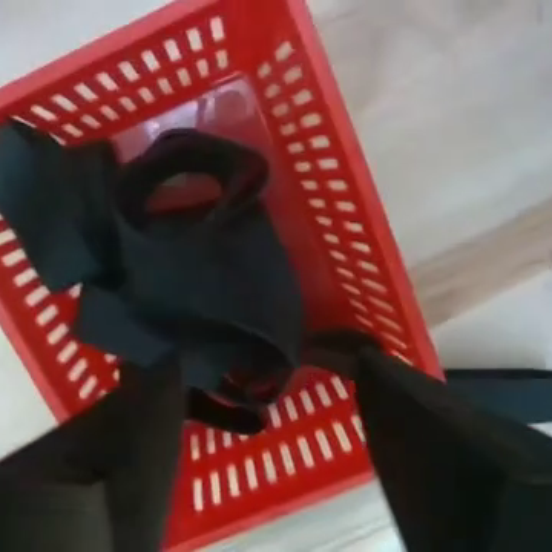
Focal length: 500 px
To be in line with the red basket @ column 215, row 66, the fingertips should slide 0.016 m left.
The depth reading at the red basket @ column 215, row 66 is 0.167 m.
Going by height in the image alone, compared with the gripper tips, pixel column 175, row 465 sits lower.
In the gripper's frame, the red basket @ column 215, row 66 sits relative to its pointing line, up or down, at 0.066 m up.
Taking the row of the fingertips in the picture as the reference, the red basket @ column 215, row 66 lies above it.
